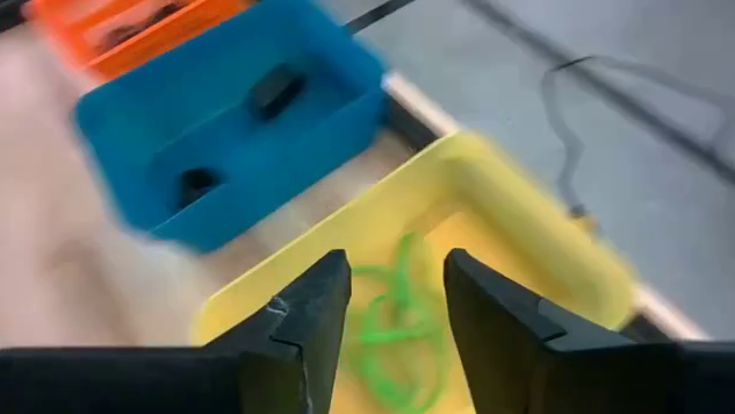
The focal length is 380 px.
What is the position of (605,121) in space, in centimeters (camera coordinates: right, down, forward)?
(82.4, -29.6, 129.5)

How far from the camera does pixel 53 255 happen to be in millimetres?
270

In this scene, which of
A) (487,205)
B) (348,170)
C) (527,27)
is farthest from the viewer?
(527,27)

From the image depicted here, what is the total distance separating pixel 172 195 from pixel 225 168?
45 mm

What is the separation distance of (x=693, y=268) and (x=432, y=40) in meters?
1.163

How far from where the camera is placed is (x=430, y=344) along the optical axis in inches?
8.83

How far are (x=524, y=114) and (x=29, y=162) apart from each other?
1.342m

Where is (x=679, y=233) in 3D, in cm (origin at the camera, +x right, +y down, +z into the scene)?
(92.1, 7.7, 110.4)

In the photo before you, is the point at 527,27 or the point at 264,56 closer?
the point at 264,56

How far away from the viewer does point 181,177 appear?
0.881ft

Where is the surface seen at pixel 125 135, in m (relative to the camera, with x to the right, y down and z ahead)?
(-0.180, -0.053, 0.277)

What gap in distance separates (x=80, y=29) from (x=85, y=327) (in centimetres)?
26.9

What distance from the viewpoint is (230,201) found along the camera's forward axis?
0.748 ft

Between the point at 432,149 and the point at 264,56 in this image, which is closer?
the point at 432,149

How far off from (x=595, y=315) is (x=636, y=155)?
4.305 feet

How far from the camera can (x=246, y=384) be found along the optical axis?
1.37 inches

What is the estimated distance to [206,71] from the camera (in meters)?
0.287

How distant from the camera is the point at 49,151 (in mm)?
312

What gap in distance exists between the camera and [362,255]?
251mm

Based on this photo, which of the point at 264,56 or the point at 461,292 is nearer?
the point at 461,292

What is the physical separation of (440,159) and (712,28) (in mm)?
1912

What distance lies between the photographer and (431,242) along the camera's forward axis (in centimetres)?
25.3

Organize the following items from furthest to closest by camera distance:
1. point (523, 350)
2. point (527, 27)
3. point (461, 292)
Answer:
point (527, 27) > point (461, 292) > point (523, 350)
